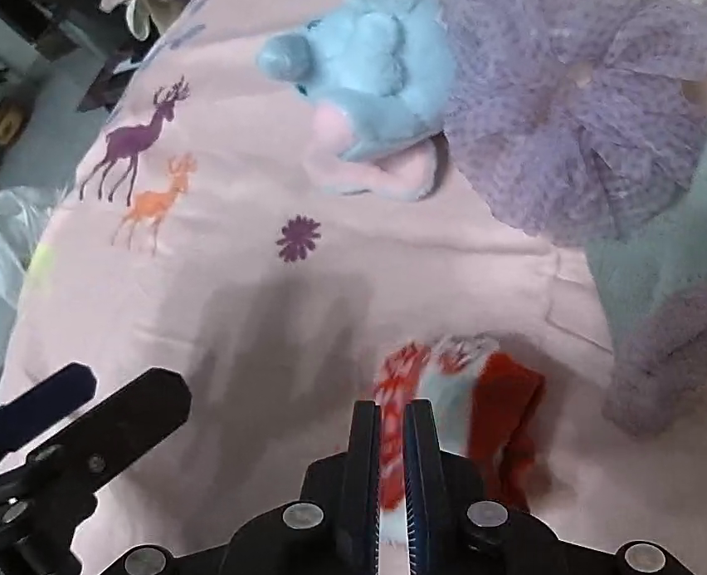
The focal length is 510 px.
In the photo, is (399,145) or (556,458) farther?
(399,145)

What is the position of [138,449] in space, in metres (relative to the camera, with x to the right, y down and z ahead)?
(-0.058, 0.043, 0.123)

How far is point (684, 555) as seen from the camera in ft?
0.397

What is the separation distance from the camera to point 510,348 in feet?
0.587

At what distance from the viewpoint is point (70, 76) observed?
1.678 meters

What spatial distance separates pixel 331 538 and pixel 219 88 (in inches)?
12.71

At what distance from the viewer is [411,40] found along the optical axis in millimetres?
184

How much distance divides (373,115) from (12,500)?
0.176 meters

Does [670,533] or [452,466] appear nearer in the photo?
[452,466]

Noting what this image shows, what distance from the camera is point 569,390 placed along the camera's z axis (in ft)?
0.534

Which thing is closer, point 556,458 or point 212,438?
point 556,458

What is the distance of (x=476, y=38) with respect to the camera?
0.158m

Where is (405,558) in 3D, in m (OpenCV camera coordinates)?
(0.017, 0.096, 0.163)

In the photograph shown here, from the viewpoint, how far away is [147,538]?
0.215 m

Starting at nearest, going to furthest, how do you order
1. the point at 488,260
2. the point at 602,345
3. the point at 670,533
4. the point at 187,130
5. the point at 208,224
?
the point at 670,533 → the point at 602,345 → the point at 488,260 → the point at 208,224 → the point at 187,130

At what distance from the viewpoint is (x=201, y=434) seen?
0.227m

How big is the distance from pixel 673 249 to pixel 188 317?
22.4 cm

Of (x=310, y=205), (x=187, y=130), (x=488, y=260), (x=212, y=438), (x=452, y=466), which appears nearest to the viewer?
(x=452, y=466)

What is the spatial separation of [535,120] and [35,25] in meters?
2.405

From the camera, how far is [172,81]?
1.209ft

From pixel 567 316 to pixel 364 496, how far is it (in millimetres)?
120

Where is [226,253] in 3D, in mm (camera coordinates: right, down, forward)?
(-68, -18, 265)

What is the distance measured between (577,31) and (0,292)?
841mm
